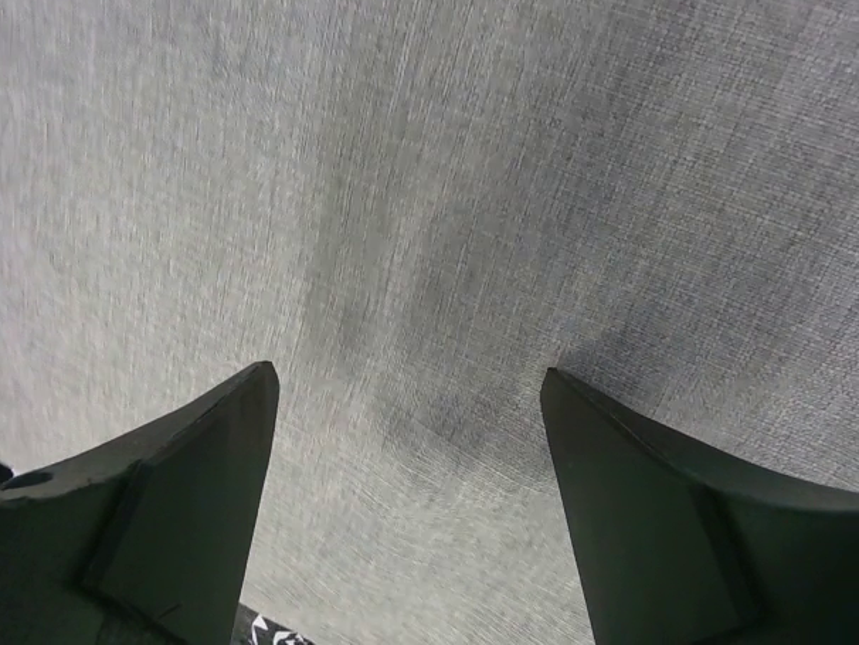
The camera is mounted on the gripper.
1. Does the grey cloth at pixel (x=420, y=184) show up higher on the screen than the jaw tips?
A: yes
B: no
A
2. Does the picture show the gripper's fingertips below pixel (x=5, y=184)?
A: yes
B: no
A
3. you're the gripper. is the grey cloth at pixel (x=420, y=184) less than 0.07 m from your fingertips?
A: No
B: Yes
B
